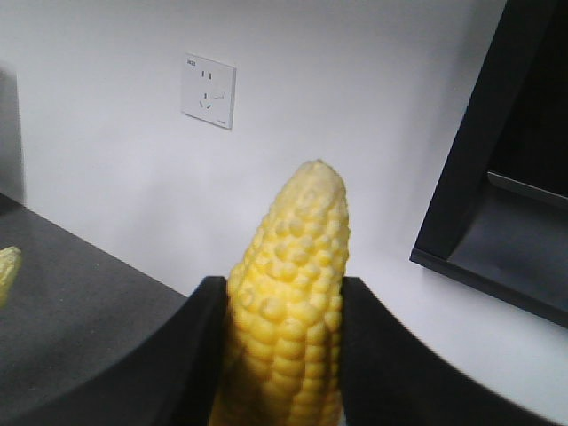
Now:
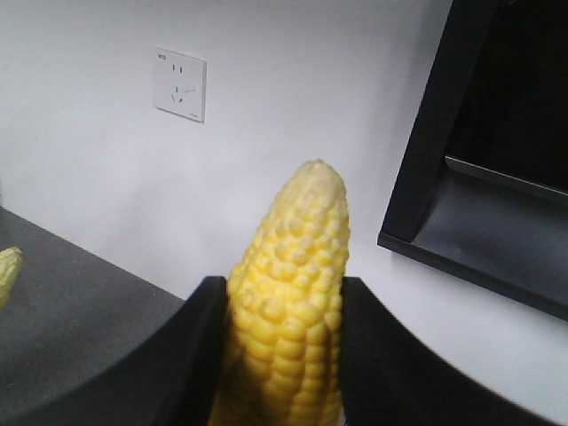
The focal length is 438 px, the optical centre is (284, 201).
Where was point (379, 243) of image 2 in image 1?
[412, 259]
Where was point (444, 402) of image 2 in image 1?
on the gripper
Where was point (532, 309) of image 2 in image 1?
out of view
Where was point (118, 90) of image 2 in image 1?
[145, 95]
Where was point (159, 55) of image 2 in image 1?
[188, 61]
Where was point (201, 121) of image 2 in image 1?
[229, 128]
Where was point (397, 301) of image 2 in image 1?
[426, 317]
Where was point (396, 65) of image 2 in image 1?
[434, 75]
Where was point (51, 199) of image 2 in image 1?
[75, 201]
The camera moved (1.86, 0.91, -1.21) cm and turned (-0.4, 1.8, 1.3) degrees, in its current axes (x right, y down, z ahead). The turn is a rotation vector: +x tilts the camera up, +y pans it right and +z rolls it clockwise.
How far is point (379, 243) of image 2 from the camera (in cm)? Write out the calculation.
Match in image 1: (412, 259)
Lens distortion: small
With the camera's turn undone = (412, 259) rotated by (0.4, -1.8, -1.3) degrees = (398, 253)
Shift in x = 398 - 379 = 19 px
Pixels from centre = 398 - 284 = 114 px
Depth = (focal length * move right - pixels from centre * move ahead) / shift = (438 * 1.86 - 114 * (-1.21)) / 19 = (814.68 - (-137.94)) / 19 = 952.62 / 19 = 50.1 cm
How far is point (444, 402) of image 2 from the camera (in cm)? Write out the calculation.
Match in image 1: it moves with the camera, so can't triangulate
Estimated depth ≈ 6.5 cm
